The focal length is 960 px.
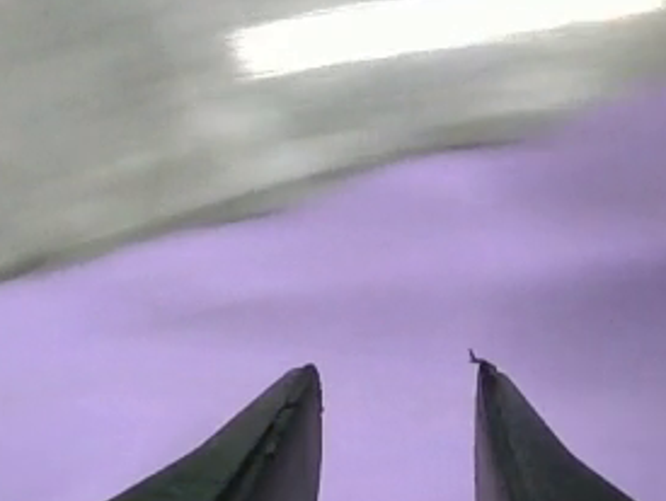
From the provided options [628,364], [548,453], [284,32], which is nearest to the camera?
[548,453]

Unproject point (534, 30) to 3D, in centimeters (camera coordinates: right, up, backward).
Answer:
(3.8, 4.2, -17.9)

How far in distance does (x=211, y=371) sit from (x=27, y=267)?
0.211ft

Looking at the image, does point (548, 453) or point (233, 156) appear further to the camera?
point (233, 156)

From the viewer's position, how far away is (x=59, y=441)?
0.276 metres

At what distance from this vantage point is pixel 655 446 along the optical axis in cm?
18.7

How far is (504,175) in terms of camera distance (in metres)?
0.189

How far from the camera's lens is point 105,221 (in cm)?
24.8

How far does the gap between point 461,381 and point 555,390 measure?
21 mm

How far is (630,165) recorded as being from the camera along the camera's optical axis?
6.91 inches

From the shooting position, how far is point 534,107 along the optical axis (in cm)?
18.3

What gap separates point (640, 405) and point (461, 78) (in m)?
0.075

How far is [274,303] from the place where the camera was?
0.739ft

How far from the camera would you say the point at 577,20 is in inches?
6.85

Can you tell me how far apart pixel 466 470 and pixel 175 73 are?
112 mm

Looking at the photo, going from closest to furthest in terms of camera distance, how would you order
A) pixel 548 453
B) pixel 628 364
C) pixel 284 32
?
pixel 548 453, pixel 628 364, pixel 284 32

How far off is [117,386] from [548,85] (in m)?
0.142

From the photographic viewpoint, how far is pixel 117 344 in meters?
0.254

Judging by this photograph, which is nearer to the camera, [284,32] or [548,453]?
[548,453]

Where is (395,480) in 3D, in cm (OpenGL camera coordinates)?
(1.5, -5.4, -22.1)

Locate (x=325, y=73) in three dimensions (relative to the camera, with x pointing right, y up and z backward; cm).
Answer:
(-0.1, 3.7, -20.4)

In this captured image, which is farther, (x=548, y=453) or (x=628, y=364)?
(x=628, y=364)

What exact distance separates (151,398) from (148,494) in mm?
159
